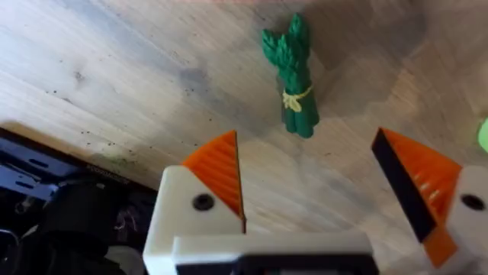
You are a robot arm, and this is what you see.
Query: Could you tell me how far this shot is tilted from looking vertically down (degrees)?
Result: 37
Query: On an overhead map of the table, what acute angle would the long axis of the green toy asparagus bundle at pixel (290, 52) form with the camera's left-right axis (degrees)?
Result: 71
